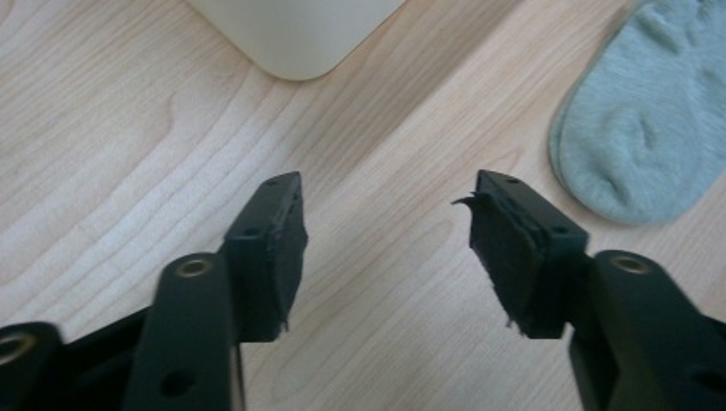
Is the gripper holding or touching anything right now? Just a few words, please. Nothing, the jaws are empty.
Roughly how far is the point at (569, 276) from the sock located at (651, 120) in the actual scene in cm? 13.6 centimeters
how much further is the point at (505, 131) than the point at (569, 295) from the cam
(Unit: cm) 9.9 centimeters
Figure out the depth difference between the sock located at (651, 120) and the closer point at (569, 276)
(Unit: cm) 9.0 centimeters
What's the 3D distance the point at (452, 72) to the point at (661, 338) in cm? 15.2 centimeters
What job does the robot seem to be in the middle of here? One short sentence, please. It seems to be getting ready to pick up an item of fabric from the wooden surface.
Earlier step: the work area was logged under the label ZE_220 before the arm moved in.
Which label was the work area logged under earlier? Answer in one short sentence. The work area was logged under the label ZE_220.
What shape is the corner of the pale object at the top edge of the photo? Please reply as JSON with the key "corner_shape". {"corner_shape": "rounded"}
